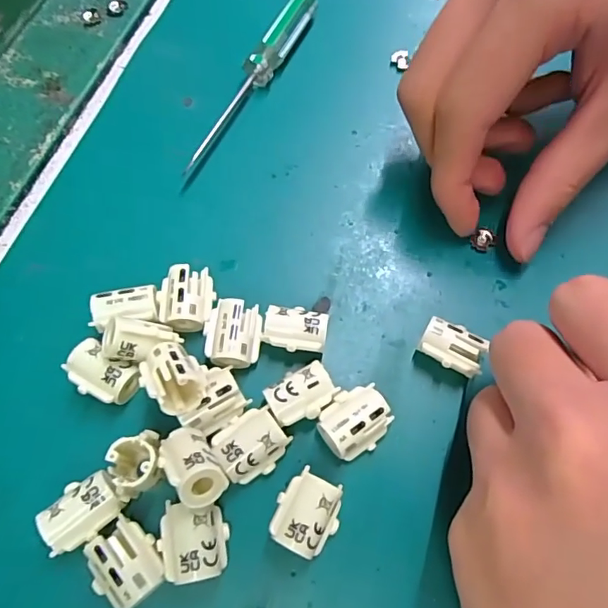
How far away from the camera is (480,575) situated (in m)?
0.12

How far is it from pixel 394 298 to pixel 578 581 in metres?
0.11

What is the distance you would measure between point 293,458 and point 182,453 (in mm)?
38

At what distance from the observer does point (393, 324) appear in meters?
0.19

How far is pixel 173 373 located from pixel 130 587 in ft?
0.20

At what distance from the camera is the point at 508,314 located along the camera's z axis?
0.630 feet

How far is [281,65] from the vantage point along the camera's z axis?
0.779 ft

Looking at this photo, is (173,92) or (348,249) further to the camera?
(173,92)

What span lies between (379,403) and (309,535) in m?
0.04

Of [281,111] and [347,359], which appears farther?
[281,111]

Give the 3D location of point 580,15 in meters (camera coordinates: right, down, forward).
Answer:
(0.078, -0.082, 0.144)

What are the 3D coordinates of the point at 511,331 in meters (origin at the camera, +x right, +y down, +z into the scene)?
(0.064, 0.008, 0.156)

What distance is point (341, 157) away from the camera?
0.22m

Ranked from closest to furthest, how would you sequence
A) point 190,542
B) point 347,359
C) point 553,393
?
point 553,393 → point 190,542 → point 347,359

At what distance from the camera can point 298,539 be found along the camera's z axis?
14.7cm

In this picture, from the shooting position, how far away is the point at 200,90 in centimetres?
23.4

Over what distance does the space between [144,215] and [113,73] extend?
0.08 metres

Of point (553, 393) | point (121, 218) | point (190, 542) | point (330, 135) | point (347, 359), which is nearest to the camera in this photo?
point (553, 393)

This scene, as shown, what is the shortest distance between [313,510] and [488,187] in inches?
5.48

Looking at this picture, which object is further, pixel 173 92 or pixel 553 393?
pixel 173 92

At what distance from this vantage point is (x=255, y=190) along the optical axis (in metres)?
0.21

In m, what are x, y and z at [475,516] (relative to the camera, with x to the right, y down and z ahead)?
(0.041, 0.051, 0.121)

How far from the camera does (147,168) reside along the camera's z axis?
0.716 feet
